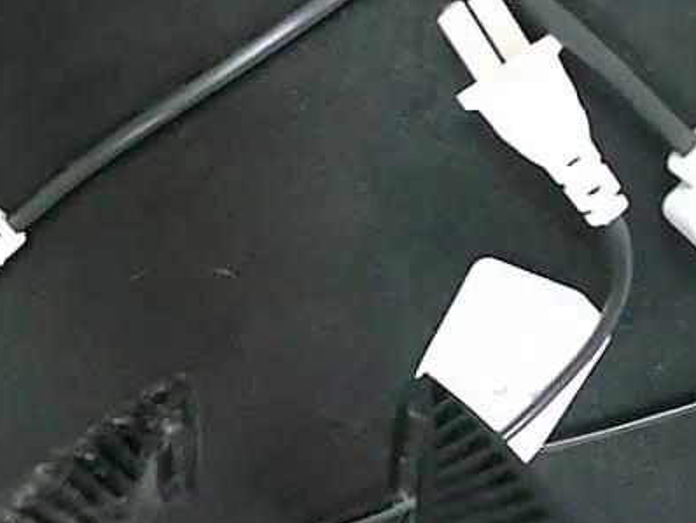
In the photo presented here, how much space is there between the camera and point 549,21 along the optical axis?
166mm

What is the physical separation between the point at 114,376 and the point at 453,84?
0.108 metres

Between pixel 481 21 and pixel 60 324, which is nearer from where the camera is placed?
pixel 481 21

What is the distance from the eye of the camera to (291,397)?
0.202m

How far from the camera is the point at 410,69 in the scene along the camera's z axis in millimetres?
173

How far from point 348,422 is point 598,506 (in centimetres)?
7.1

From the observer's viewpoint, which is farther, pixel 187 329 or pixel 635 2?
pixel 187 329

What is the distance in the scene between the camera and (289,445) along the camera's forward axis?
207mm

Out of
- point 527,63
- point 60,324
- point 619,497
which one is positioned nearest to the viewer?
point 527,63

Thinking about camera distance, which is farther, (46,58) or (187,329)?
(187,329)

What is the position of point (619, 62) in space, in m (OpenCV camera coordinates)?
(0.053, -0.039, 0.167)

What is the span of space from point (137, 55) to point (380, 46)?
5.2 centimetres

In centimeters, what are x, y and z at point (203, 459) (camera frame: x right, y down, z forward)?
(-3.8, 5.3, 20.7)

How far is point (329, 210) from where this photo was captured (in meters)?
0.183

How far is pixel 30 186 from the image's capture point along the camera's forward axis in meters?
0.178

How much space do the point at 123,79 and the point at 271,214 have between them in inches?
1.74

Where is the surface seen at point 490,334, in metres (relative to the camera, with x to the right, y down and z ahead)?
(0.032, 0.017, 0.183)

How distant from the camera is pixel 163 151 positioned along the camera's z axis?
0.579 ft

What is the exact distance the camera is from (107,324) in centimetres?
19.1

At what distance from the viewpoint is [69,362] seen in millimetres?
195

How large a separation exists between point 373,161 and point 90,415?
0.322ft

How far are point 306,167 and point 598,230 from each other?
0.068 meters

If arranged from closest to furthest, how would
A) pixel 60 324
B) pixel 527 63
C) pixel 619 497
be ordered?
1. pixel 527 63
2. pixel 60 324
3. pixel 619 497
